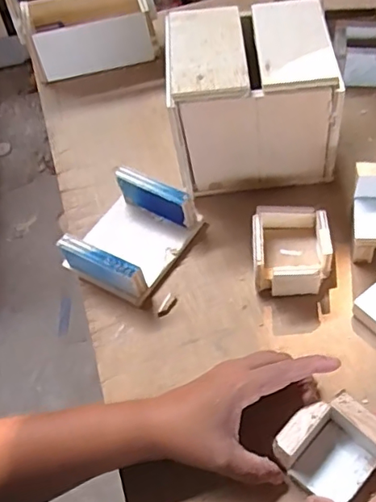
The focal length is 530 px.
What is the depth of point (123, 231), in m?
0.506
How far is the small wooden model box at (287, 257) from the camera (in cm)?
51.4
